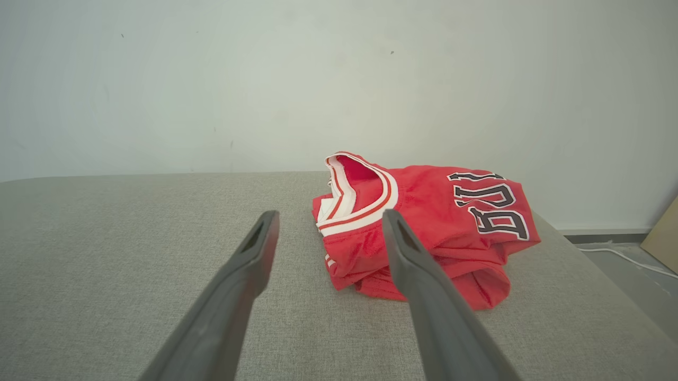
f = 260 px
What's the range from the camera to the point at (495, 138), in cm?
Around 63.8 centimetres

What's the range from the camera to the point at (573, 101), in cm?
Around 60.2 centimetres

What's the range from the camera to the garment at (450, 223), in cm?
Around 23.9 centimetres

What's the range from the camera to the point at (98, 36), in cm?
Around 50.8 centimetres

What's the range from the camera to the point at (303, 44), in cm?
Around 53.1 centimetres

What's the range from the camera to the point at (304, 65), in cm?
Around 54.9 centimetres

